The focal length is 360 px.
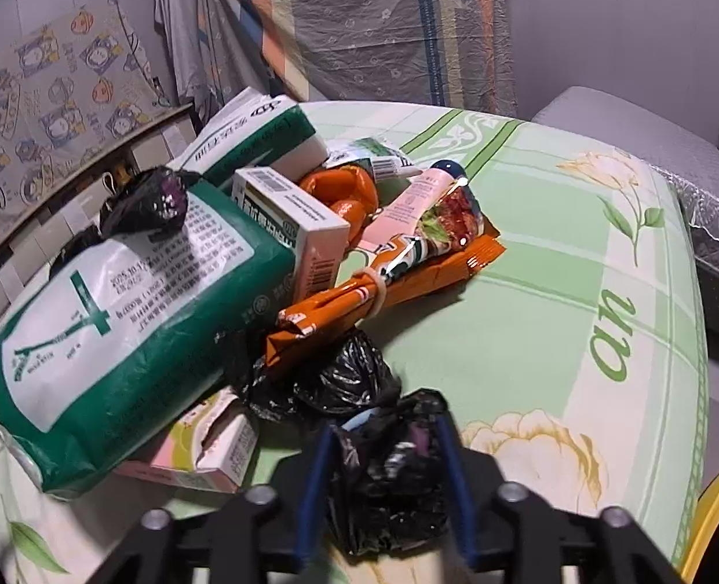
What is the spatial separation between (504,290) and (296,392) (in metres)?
0.13

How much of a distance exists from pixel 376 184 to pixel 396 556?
24.5 cm

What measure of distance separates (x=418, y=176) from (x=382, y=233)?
7.0cm

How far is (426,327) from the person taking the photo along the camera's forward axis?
182 millimetres

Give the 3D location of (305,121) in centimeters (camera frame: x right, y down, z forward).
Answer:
(-3.8, -11.7, 22.1)

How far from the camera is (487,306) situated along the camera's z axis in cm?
18.4

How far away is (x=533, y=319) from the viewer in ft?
0.56

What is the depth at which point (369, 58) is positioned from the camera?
1.28 meters

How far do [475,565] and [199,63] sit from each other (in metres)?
2.58

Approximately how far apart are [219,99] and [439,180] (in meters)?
2.21

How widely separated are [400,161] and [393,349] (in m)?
0.17

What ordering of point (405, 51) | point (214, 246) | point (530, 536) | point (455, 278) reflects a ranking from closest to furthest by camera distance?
point (530, 536) < point (214, 246) < point (455, 278) < point (405, 51)

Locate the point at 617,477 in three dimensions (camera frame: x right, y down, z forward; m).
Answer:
(0.107, 0.073, 0.103)

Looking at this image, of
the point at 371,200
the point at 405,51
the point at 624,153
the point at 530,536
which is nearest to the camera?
the point at 530,536

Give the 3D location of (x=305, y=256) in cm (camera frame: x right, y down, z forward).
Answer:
(-2.4, -1.6, 15.9)

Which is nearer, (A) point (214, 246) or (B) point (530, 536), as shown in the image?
(B) point (530, 536)

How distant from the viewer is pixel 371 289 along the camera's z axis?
160 millimetres

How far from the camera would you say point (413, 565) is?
97 millimetres

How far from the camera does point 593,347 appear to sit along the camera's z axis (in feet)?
0.50

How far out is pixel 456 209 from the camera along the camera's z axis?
204 millimetres

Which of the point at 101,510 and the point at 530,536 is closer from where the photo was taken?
the point at 530,536

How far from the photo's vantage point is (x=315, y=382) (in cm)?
13.6

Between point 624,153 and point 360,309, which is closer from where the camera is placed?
point 360,309
